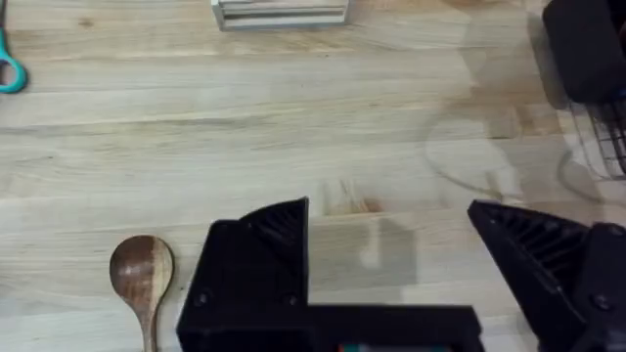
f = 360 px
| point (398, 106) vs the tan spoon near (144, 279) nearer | tan spoon near (144, 279) |
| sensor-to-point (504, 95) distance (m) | 0.50 |
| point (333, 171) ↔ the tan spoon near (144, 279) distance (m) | 0.26 |
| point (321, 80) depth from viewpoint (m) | 0.49 |
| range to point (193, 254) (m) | 0.43 |
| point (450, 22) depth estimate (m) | 0.52 |
